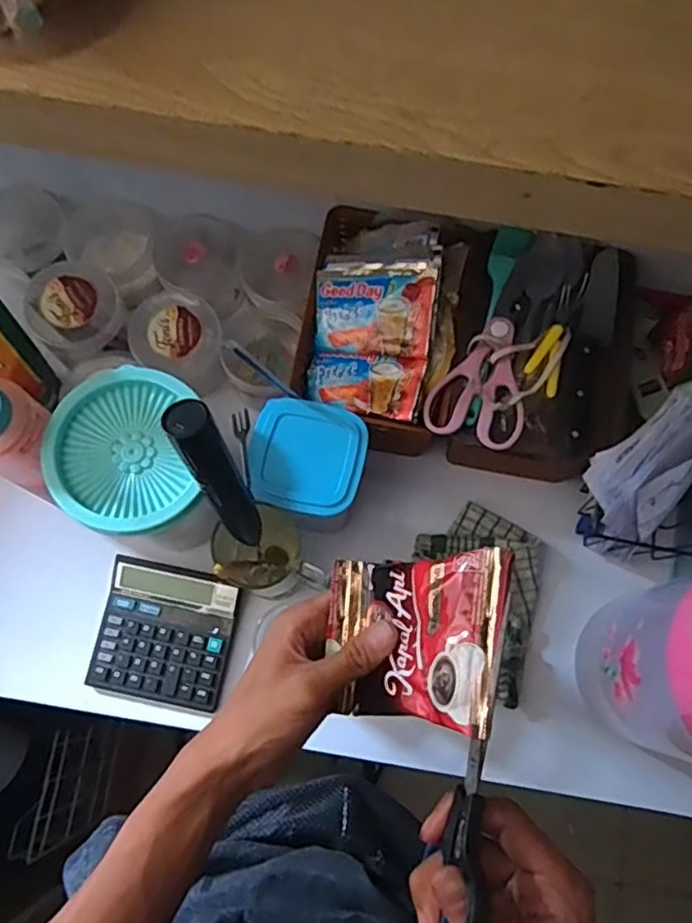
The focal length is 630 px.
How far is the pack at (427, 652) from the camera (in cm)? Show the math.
Endpoints: (482, 548), (482, 740)
Physical size ≈ 10.3 cm
Apparent size = 740 - 548 = 192 px
Depth = focal length × physical size / apparent size = 630 × 10.3 / 192 = 33.8 cm
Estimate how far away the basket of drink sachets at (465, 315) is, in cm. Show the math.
Endpoints: (443, 218), (391, 454)
Physical size ≈ 23.1 cm
Apparent size = √((443 - 391)² + (454 - 218)²) = 242 px
Depth = focal length × physical size / apparent size = 630 × 23.1 / 242 = 60.1 cm
